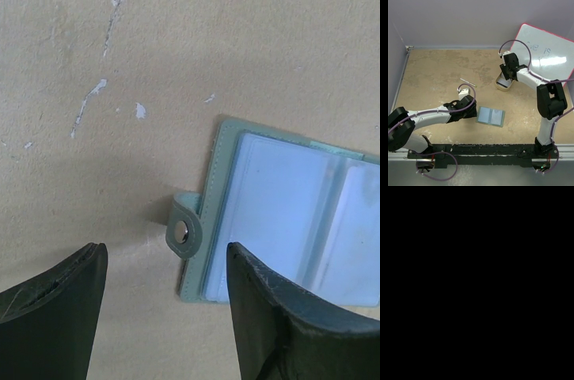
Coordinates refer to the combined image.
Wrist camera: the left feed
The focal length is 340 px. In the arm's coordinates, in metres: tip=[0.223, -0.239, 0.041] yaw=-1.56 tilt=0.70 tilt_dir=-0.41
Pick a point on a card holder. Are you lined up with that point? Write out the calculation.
Card holder: at (286, 214)
Going straight down, the gripper lands at: (147, 229)
Offset right in the image ≈ 0.079 m
Offset up in the image ≈ 0.003 m
Image right, in the arm's axes = (cos(yaw), sin(yaw)) = (cos(-1.56), sin(-1.56)) = (0.011, -1.000)
Image up, in the arm's axes = (-sin(yaw), cos(yaw)) = (1.000, 0.011)
Move = offset right × image right + offset up × image up = 0.079 × (0.011, -1.000) + 0.003 × (1.000, 0.011) = (0.004, -0.079) m
Goal = tip + move = (0.223, -0.239) + (0.004, -0.079) = (0.227, -0.318) m
Distance to move = √(0.004² + (-0.079)²) = 0.079 m
Lined up (within 0.02 m)? 0.079 ≥ 0.02, so no
